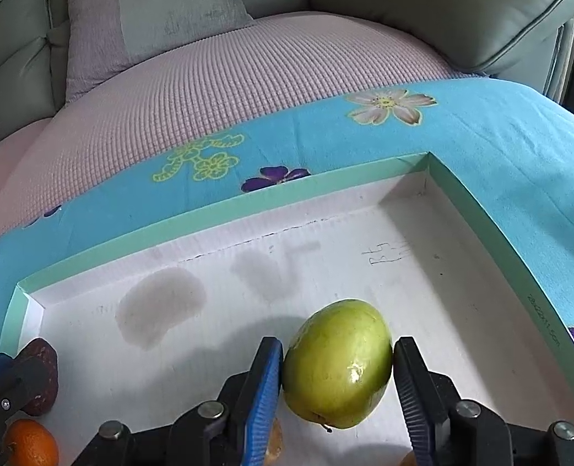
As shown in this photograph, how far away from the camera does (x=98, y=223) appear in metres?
0.246

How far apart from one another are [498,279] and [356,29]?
44.9 cm

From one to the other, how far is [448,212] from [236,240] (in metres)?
0.123

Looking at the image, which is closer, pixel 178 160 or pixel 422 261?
pixel 422 261

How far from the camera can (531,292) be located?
4.55 inches

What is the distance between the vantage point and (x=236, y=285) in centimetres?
17.9

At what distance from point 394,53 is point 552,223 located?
313mm

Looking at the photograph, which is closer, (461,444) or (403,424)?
(461,444)

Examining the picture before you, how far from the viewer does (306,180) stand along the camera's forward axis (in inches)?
7.20

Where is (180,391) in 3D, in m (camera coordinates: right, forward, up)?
(-0.053, 0.143, -0.073)

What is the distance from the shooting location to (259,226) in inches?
7.64

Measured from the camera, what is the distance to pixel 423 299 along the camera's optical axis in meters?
0.149

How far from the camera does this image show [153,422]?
0.134 m

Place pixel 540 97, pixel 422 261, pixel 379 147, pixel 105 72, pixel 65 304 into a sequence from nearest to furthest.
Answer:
1. pixel 422 261
2. pixel 65 304
3. pixel 379 147
4. pixel 540 97
5. pixel 105 72

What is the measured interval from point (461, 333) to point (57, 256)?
0.952 ft

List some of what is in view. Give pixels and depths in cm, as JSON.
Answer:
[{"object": "green fruit", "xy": [339, 372], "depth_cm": 9.8}]

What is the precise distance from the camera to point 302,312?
159 mm

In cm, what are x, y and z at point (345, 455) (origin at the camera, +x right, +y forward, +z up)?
(2.1, 11.0, -8.7)
